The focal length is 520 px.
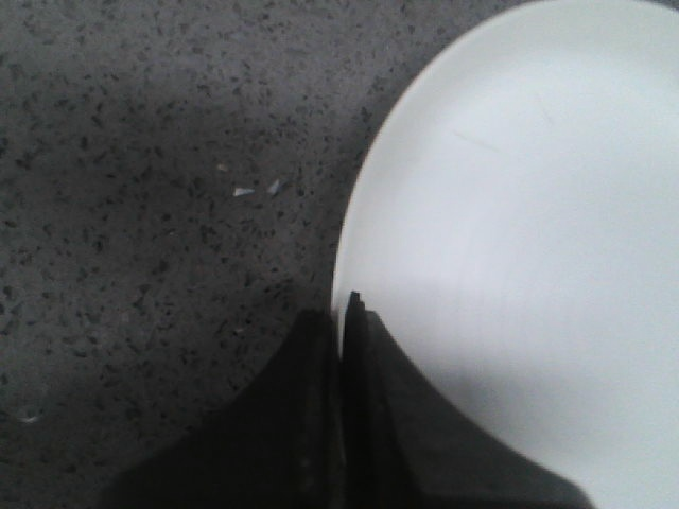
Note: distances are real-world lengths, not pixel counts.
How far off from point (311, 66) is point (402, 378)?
97 mm

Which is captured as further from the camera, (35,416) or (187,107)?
(187,107)

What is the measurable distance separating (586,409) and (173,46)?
0.162 metres

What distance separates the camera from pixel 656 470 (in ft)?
0.539

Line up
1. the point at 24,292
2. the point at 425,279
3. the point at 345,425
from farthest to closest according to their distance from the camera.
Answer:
1. the point at 425,279
2. the point at 24,292
3. the point at 345,425

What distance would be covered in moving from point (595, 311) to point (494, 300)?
0.036 meters

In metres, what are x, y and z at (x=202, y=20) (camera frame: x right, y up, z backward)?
(-0.038, 0.058, -0.144)

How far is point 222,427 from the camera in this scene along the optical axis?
0.234 ft

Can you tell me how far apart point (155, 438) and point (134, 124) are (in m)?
0.078

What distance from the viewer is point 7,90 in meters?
0.129

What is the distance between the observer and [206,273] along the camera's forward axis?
0.134 meters

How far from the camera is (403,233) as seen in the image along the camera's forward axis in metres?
0.154

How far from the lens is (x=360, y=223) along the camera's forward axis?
0.490ft

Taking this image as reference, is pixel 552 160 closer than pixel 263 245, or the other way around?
pixel 263 245

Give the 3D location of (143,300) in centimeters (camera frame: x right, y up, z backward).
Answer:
(-4.9, -1.7, -12.9)

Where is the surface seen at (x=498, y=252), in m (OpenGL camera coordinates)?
(0.049, -0.007, -0.162)

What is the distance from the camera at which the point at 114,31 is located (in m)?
0.138

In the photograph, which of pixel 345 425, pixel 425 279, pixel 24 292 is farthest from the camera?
pixel 425 279

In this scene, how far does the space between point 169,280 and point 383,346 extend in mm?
60

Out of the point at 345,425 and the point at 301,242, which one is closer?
the point at 345,425

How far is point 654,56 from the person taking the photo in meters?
0.177

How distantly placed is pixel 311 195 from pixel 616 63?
0.115m

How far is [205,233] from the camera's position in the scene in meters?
0.135
